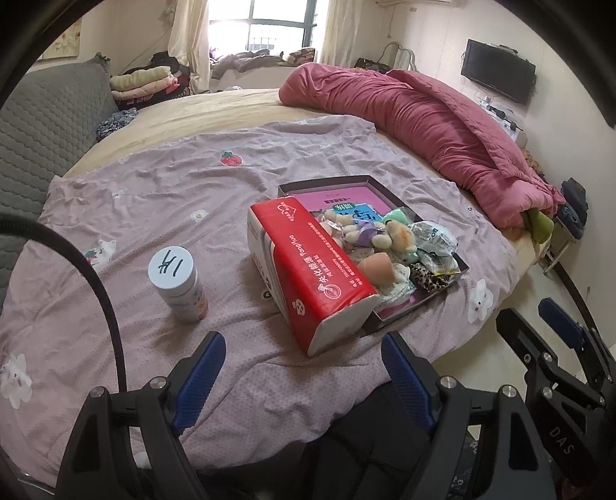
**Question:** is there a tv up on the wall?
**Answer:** yes, there's a dark flat screen on the wall.

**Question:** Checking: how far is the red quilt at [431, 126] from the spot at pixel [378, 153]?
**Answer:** It comes to 9.8 inches.

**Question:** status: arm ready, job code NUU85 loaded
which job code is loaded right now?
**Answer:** the loaded job code is NUU85.

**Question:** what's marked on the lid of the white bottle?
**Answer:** a handwritten black scribble

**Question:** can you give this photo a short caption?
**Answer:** robot gripper over a cluttered bed

